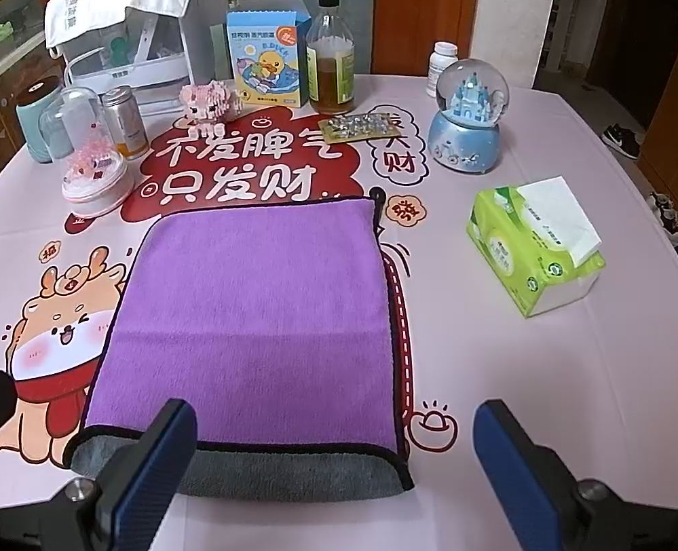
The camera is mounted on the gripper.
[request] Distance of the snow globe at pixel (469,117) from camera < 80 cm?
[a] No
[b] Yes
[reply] b
